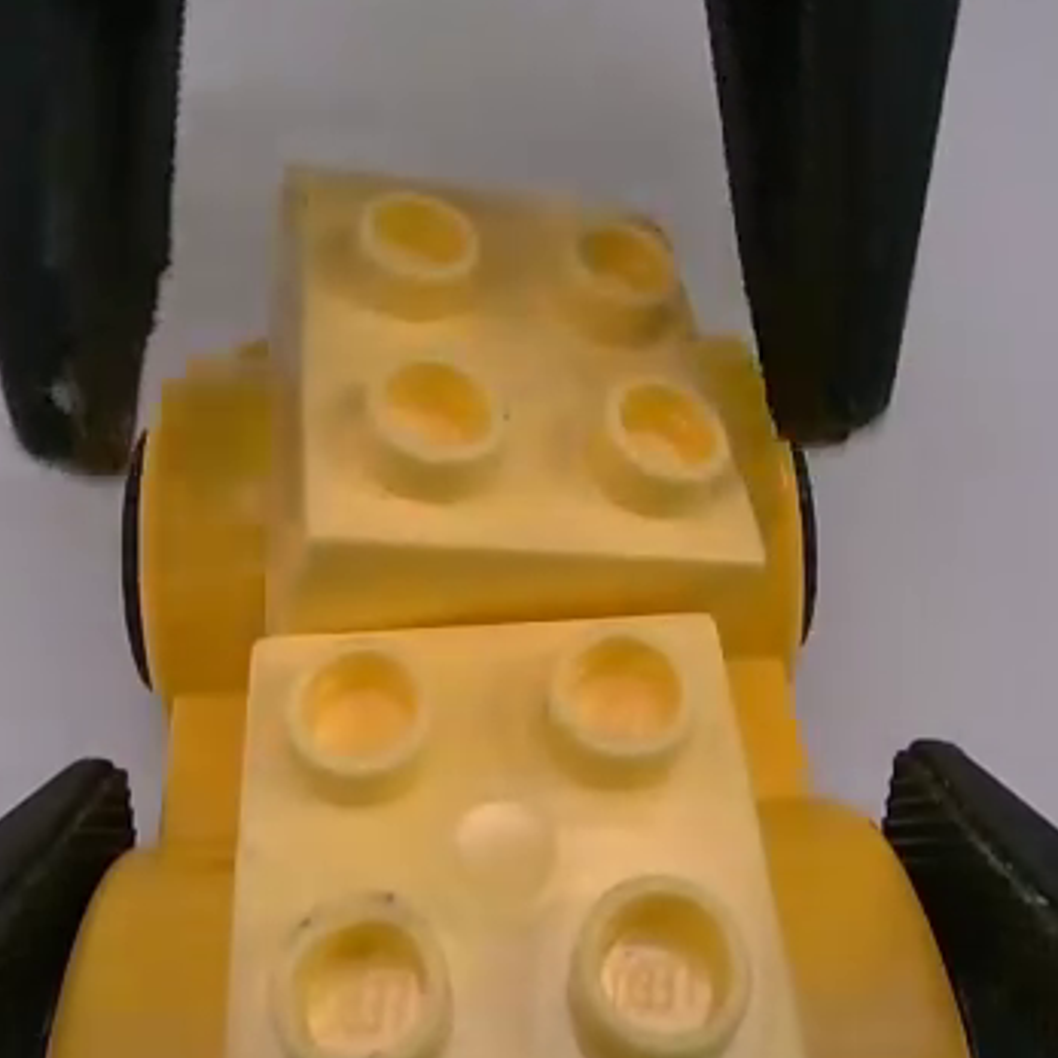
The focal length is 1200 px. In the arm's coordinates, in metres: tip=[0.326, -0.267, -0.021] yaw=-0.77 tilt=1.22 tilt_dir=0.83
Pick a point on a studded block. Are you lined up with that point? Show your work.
Studded block: pixel (507, 846)
Going straight down, the gripper lands at: (510, 821)
Gap right in the image: about 0.001 m
Gap up in the image: about -0.011 m
Image right, in the arm's axes = (cos(yaw), sin(yaw)) = (cos(-0.77), sin(-0.77)) = (0.718, -0.696)
Image up, in the arm's axes = (-sin(yaw), cos(yaw)) = (0.696, 0.718)
Move = gap right * image right + gap up * image up = 0.001 * (0.718, -0.696) + (-0.011) * (0.696, 0.718) = (-0.007, -0.009) m
Goal = tip + move = (0.326, -0.267) + (-0.007, -0.009) = (0.319, -0.276) m
Length of the move = sqrt((-0.007)^2 + (-0.009)^2) = 0.011 m
Lined up (within 0.02 m)? 0.011 < 0.02, so yes
